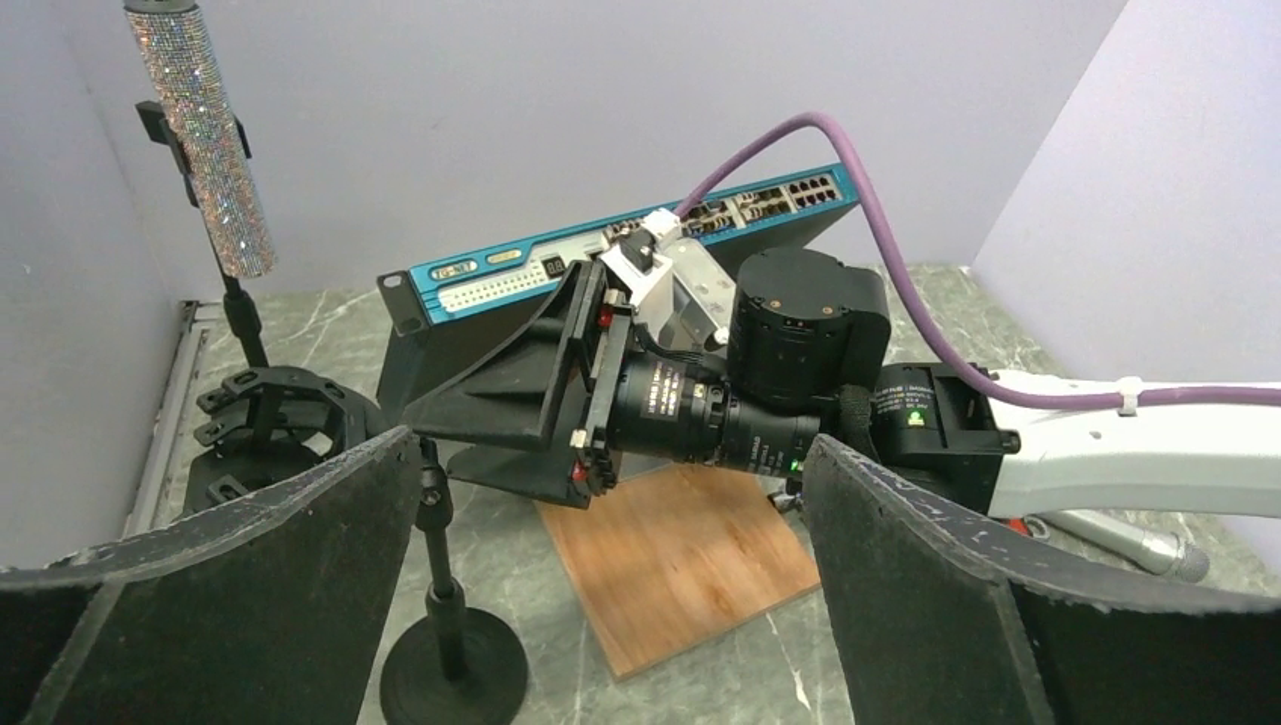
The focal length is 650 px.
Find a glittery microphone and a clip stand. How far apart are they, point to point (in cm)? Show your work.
Glittery microphone: at (224, 204), depth ≈ 46.1 cm
Clip stand: at (455, 671), depth ≈ 48.2 cm
Gap across the image ≈ 37.7 cm
Depth gap = 48.2 − 46.1 = 2.1 cm
Total distance = √(gap across the image² + depth gap²) = √(37.7² + 2.1²) = 37.8 cm
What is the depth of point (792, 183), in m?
0.601
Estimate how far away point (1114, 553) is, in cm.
69.5
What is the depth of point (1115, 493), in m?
0.303
